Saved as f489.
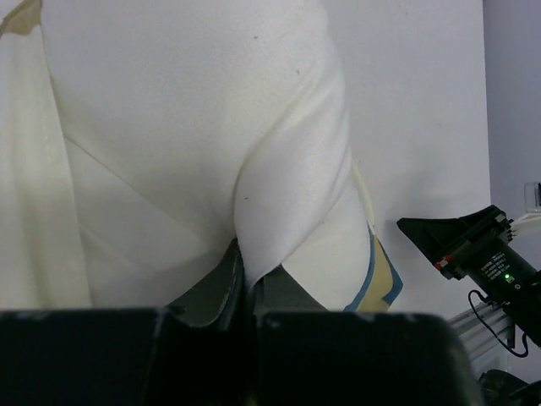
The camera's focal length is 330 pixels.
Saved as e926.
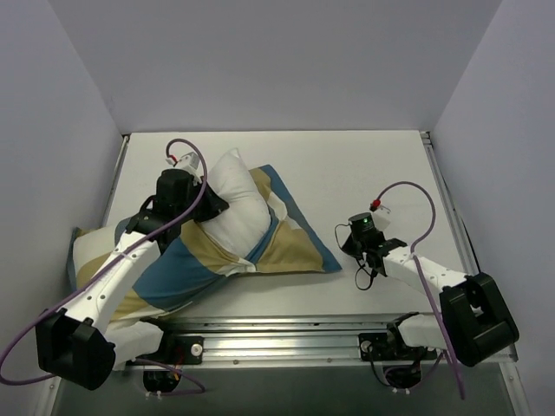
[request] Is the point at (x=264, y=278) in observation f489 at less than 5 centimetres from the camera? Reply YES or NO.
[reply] NO
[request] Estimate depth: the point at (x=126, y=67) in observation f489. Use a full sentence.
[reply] The photo places the point at (x=126, y=67) in observation f489 at a depth of 15.4 centimetres.
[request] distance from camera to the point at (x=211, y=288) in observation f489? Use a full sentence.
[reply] The z-distance from the camera to the point at (x=211, y=288) in observation f489 is 9.0 centimetres.
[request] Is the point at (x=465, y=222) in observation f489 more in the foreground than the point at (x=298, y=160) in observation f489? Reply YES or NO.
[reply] NO
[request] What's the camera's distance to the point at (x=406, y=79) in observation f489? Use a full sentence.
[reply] The point at (x=406, y=79) in observation f489 sits 52.7 centimetres from the camera.
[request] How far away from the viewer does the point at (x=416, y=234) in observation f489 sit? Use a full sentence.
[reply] As far as I can tell, the point at (x=416, y=234) in observation f489 is 44.5 centimetres from the camera.
